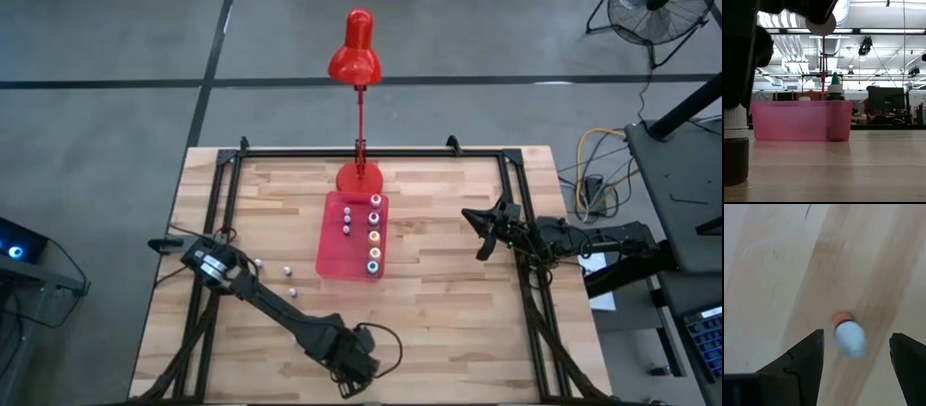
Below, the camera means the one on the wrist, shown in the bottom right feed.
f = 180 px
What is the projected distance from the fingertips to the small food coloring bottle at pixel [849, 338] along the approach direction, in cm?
Close to 0.9 cm.
